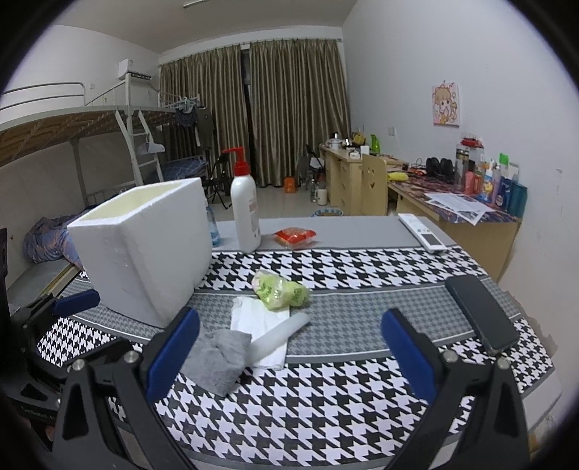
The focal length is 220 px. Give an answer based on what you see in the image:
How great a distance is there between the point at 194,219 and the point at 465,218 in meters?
0.75

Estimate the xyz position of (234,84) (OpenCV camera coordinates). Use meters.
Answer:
(-0.942, -2.760, 2.950)

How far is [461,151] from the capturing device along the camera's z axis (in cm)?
78.4

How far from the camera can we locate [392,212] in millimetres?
1032

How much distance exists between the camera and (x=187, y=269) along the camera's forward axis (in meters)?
0.31

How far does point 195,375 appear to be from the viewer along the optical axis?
19.5cm

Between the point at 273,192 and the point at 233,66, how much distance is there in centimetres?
243.1

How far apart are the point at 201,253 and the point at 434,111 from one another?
1701 millimetres

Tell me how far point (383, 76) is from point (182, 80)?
132.92 inches

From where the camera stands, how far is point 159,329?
25.5cm

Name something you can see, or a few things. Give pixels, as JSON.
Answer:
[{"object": "metal bunk bed", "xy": [83, 127]}]

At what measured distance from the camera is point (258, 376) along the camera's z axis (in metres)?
0.20

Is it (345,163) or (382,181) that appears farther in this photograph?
(345,163)

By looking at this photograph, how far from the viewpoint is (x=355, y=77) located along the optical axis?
2508mm

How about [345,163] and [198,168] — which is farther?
[198,168]

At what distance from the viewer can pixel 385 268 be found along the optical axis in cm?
35.9

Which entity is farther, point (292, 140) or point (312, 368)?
point (292, 140)

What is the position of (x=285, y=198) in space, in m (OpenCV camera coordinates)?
(-0.064, -0.702, 3.210)
